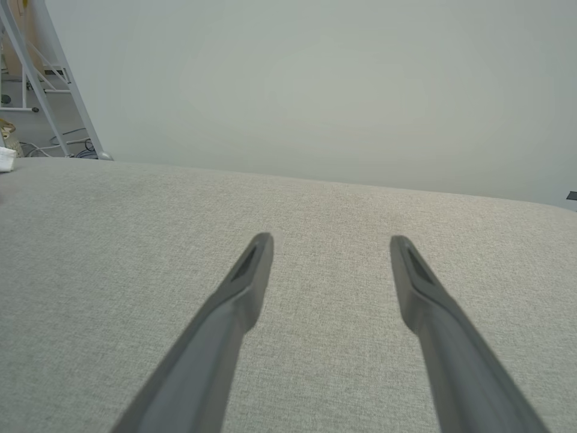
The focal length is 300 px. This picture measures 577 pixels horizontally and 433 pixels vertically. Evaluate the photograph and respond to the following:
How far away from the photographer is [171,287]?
0.927ft

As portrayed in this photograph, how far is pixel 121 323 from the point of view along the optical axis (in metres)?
0.257

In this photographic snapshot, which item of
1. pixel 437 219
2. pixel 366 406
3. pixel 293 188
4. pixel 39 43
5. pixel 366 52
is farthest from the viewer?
pixel 39 43

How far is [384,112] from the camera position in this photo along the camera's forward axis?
0.572 m

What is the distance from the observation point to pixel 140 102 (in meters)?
0.722

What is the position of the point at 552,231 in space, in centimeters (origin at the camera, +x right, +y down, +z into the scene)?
(34.4, 1.9, 34.4)

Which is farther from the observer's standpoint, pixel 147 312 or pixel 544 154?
pixel 544 154

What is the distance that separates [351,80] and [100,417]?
585 mm

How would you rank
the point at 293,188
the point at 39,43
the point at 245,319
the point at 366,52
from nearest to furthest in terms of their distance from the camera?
the point at 245,319 → the point at 293,188 → the point at 366,52 → the point at 39,43

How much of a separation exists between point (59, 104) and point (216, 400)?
9.144 ft

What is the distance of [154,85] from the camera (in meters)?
0.684

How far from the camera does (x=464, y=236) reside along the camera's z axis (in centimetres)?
33.2

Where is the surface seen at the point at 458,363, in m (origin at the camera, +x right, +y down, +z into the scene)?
(0.036, 0.031, 0.059)

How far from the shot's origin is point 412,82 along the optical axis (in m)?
0.526

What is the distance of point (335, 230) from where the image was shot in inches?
13.50

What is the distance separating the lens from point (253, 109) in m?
0.650

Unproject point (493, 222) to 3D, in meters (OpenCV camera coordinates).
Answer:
(0.271, 0.008, 0.360)

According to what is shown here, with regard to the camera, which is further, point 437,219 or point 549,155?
point 549,155

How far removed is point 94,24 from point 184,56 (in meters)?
0.208

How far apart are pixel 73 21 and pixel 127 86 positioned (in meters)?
0.159

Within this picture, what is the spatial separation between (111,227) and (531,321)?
0.445 metres

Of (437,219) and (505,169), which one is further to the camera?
(505,169)

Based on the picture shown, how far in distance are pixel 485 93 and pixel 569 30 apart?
148mm
